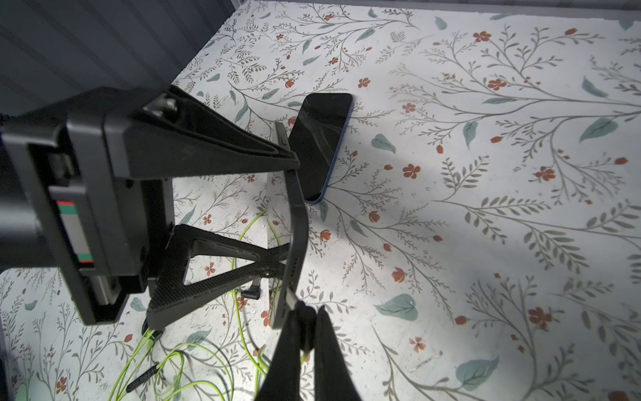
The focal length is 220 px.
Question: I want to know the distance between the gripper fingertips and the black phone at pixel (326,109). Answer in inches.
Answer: 9.9 inches

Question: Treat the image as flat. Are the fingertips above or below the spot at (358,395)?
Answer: above

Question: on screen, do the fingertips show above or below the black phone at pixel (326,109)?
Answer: below

